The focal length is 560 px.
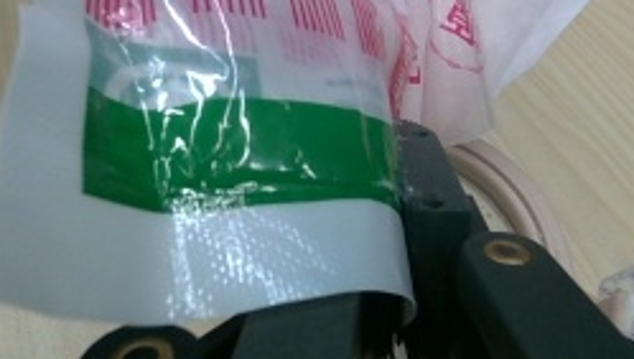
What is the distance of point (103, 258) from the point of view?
0.07 metres

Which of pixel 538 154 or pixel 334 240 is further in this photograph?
pixel 538 154

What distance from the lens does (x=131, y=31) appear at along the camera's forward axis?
0.08 meters

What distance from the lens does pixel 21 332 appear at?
20.6 centimetres

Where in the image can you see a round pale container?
[505,171]

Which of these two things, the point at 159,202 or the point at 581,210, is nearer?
the point at 159,202

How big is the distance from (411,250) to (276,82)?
0.03m

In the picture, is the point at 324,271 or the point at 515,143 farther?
the point at 515,143

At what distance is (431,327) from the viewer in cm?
8.3

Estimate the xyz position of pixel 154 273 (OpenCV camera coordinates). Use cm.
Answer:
(-2.1, 1.2, 7.3)

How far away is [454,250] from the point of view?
0.270ft

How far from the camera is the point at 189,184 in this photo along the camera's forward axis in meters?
0.07

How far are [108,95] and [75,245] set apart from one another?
0.066ft

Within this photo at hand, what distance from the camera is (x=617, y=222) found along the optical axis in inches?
9.65

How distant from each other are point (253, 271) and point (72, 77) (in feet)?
0.12

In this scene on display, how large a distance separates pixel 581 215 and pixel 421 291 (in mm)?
194

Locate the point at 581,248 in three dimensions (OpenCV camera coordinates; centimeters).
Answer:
(11.4, 2.9, 23.8)

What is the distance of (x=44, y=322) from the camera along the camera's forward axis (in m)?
0.21
